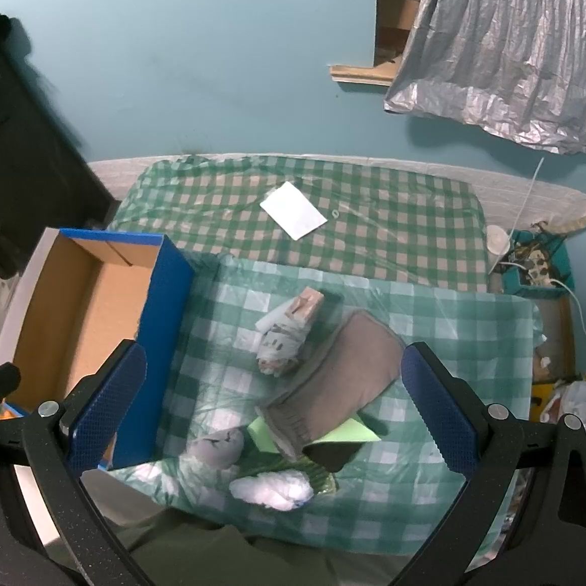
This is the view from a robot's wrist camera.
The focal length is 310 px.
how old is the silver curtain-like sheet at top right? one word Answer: Unknown
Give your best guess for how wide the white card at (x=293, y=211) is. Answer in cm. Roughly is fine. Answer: 12
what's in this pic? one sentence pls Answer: A gripper's two jaws reach over a green and white checked cover with a grey-brown cloth item, some small bundled fabric items and some green material on it, next to an open cardboard box and in front of a light blue wall.
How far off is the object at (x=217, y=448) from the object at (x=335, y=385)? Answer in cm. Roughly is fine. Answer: 16
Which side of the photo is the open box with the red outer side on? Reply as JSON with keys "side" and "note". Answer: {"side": "left", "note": "the box's outer side is blue, not red"}
